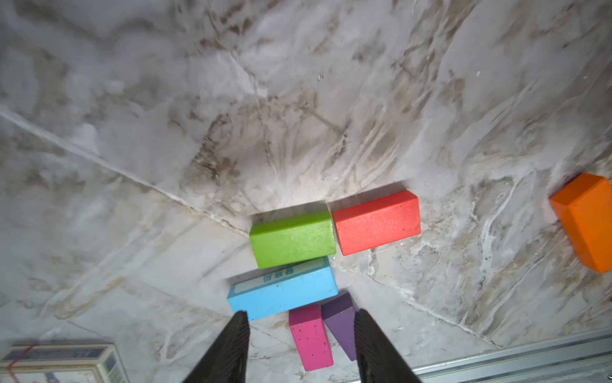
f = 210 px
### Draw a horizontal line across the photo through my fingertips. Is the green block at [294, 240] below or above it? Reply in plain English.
The green block at [294, 240] appears above the fingertips in the photo.

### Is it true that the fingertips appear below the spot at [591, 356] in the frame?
No.

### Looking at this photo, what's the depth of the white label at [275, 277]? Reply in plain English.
The distance between the lens and the white label at [275, 277] is 17.4 centimetres.

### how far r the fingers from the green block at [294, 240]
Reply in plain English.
From the end effector fingertips to the green block at [294, 240] it is 6.4 centimetres.

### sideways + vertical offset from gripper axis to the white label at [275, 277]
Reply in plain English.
The in-plane displacement from the gripper axis to the white label at [275, 277] amounts to 2.2 centimetres left and 4.3 centimetres down.

